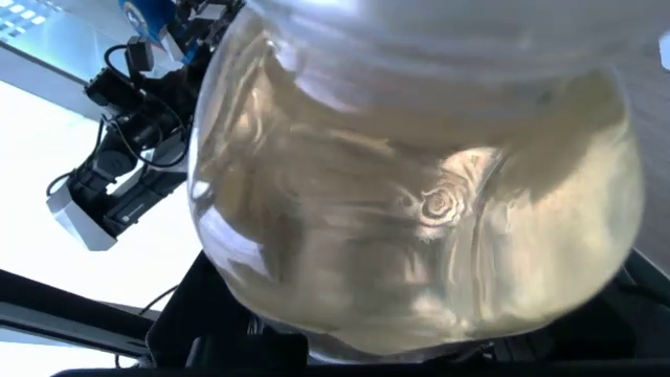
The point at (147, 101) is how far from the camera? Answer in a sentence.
The camera sees the point at (147, 101) at a depth of 49.2 cm.

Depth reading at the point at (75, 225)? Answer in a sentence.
As far as I can tell, the point at (75, 225) is 54.2 cm from the camera.

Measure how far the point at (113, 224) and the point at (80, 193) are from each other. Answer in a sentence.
Measured in 3D, the distance from the point at (113, 224) to the point at (80, 193) is 7.0 cm.

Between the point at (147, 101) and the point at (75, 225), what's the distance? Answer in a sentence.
As the crow flies, the point at (147, 101) to the point at (75, 225) is 24.1 cm.

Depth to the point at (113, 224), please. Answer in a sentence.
Relative to the camera, the point at (113, 224) sits at a depth of 57.1 cm.

